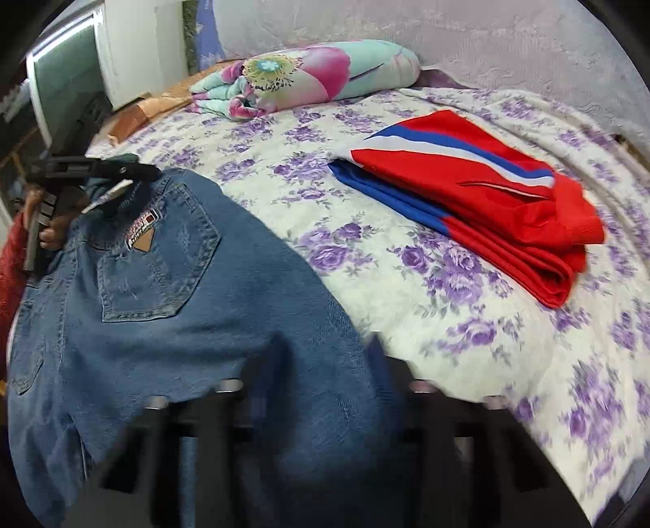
I'd like to know the distance between the jeans located at column 195, row 333 and the spot at column 154, row 289.
A: 104 mm
B: 56 mm
B
Estimate the camera's range to the jeans located at column 195, row 333.
A: 57 mm
B: 124 mm
C: 585 mm
D: 270 mm
B
Give me the depth of the spot at column 135, row 304.
A: 72 mm
B: 139 mm
C: 38 mm
D: 265 mm
B
I want to know how far the spot at column 120, row 239 is from the camera.
A: 307 mm
B: 101 mm
C: 176 mm
C
What is the Euclidean distance between the spot at column 185, row 268 and the spot at column 135, row 304?
A: 89 mm
B: 49 mm
B
